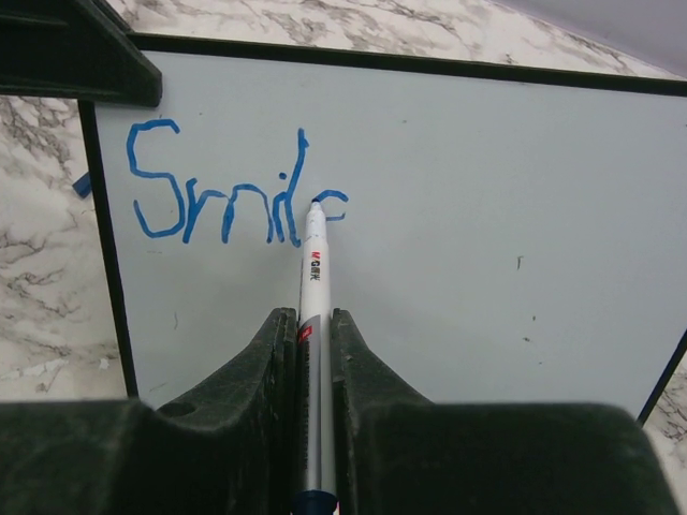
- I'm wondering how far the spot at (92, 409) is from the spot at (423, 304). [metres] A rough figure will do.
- Somewhere around 0.20 meters.
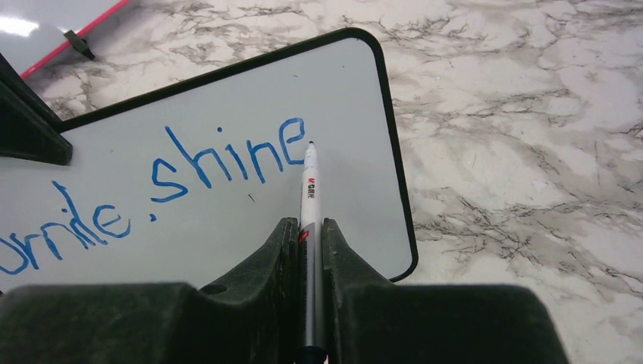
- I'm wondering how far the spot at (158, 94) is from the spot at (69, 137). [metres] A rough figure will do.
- Somewhere around 0.06 meters.
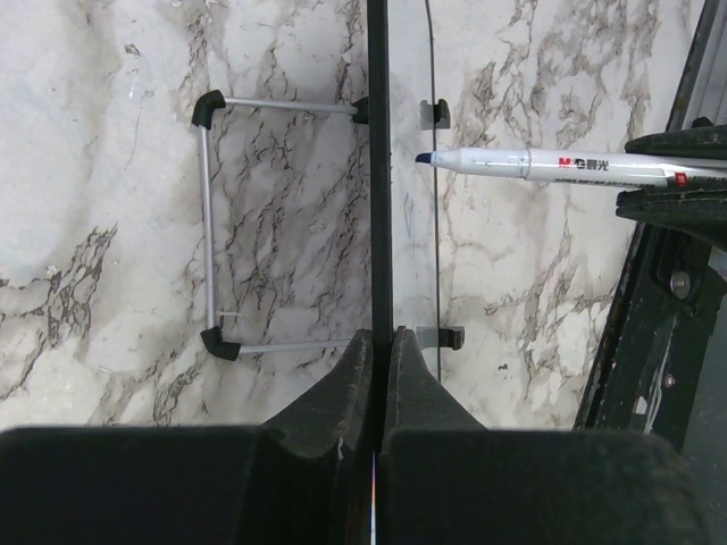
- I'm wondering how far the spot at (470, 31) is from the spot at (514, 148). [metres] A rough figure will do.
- Somewhere around 0.10 meters.
